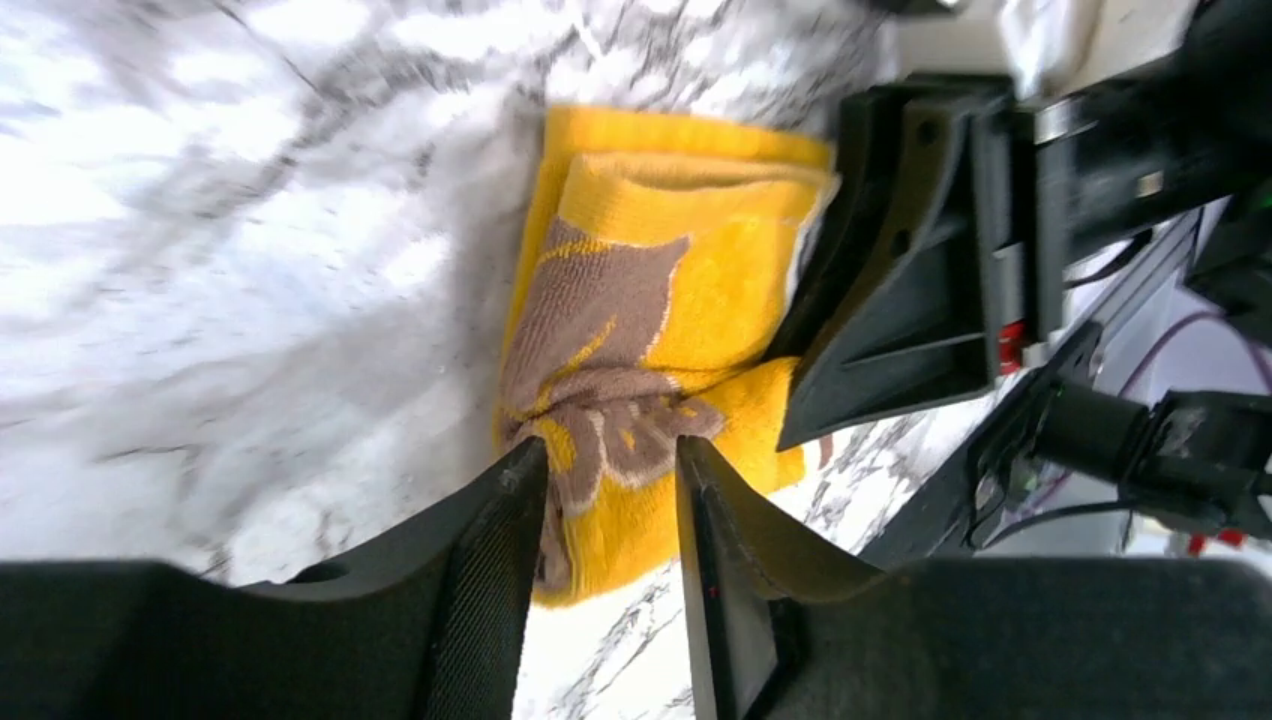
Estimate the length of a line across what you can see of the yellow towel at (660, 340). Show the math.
True size ≈ 13.6 cm
Edges: (635, 579), (685, 117)
Size in the image = √((685 - 635)² + (579 - 117)²) = 465 px
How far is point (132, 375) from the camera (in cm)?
13.1
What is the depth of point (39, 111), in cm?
11.2
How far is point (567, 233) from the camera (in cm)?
15.9
